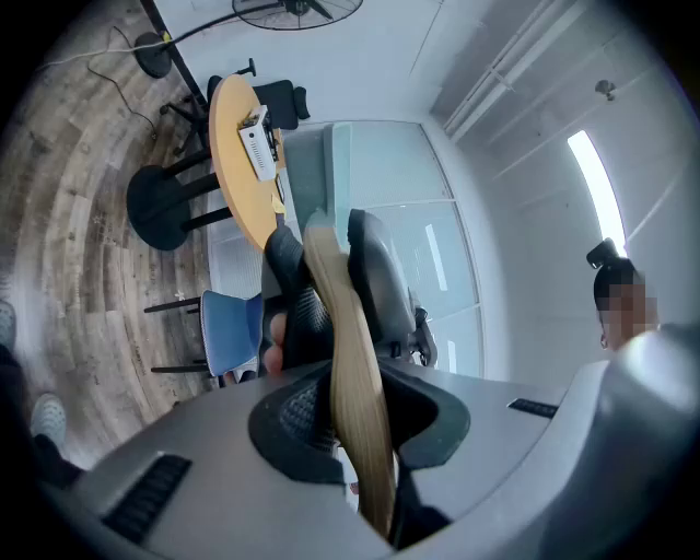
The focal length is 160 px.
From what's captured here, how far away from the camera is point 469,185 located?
1417mm

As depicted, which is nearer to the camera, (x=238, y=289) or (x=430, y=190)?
(x=238, y=289)

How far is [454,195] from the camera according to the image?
138.2cm

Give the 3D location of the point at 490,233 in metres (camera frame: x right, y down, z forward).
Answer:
(1.477, -0.481, 1.410)

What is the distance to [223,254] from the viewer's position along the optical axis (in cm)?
112.7

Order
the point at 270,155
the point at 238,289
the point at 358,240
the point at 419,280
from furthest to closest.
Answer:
the point at 419,280
the point at 238,289
the point at 270,155
the point at 358,240

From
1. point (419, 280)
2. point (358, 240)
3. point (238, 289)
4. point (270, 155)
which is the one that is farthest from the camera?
point (419, 280)

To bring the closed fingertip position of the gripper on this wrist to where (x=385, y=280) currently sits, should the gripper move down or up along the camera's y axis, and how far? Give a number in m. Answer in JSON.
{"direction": "up", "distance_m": 0.053}

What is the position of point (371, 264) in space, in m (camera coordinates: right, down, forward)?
(0.009, -0.006, 0.070)

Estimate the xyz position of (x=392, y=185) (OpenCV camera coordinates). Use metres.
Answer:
(0.367, -0.834, 1.335)

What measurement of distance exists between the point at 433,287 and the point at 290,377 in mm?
1461

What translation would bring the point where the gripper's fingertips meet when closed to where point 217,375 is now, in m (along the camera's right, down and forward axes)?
(-0.580, 0.362, 0.420)

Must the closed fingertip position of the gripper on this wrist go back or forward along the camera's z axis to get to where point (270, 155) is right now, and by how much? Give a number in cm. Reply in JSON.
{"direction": "forward", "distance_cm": 44.6}

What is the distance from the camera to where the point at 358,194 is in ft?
4.25

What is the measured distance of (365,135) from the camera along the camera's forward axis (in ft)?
4.39

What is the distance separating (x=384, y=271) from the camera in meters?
0.07

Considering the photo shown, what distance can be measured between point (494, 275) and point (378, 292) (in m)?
1.98

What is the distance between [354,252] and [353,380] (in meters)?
0.06

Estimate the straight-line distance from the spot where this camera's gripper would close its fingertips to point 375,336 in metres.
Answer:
0.03

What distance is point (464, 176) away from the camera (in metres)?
1.42

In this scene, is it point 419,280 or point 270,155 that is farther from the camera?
point 419,280

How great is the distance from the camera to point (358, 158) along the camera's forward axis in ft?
4.31

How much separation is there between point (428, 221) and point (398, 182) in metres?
0.45

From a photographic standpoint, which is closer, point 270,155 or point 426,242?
point 270,155

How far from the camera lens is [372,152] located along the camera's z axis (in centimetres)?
133.1

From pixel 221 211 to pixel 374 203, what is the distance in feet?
3.74

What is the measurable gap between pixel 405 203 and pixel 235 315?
149.8 cm
